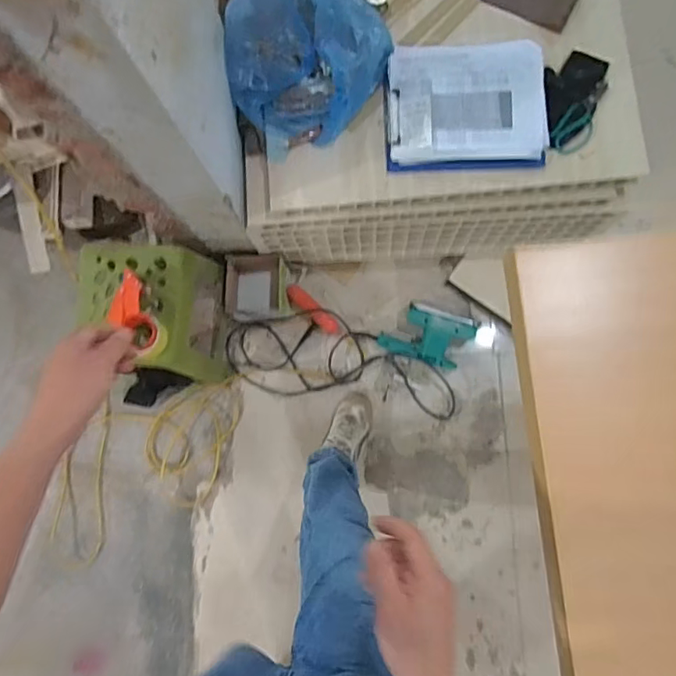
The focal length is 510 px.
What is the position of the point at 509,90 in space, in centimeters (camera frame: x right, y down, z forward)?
(33.6, -48.4, 100.0)

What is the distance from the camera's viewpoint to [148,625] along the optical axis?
1259 mm

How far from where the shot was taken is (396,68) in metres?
1.036

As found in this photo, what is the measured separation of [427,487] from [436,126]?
845mm

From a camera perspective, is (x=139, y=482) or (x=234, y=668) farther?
(x=139, y=482)

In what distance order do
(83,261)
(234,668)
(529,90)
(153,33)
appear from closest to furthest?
(153,33) → (234,668) → (529,90) → (83,261)

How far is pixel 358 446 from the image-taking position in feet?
4.122

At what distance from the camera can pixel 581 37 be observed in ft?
3.445

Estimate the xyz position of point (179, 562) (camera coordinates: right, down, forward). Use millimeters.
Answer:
(-401, 569, 1294)

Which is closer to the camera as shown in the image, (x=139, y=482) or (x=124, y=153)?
(x=124, y=153)

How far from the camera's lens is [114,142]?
2.559ft

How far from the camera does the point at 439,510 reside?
127.6cm

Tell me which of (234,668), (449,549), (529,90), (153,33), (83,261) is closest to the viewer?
(153,33)

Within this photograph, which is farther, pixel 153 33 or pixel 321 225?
pixel 321 225

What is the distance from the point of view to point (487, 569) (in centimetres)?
125.2

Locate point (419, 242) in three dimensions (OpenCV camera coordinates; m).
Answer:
(0.192, -0.225, 1.203)

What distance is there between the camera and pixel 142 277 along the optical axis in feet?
3.581

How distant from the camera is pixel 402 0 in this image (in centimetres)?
108.0

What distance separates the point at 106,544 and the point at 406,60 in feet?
4.394

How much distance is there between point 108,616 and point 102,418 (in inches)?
19.43

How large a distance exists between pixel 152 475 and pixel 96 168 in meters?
0.780

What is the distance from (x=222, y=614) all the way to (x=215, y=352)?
25.52 inches

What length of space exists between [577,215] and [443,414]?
1.841 feet
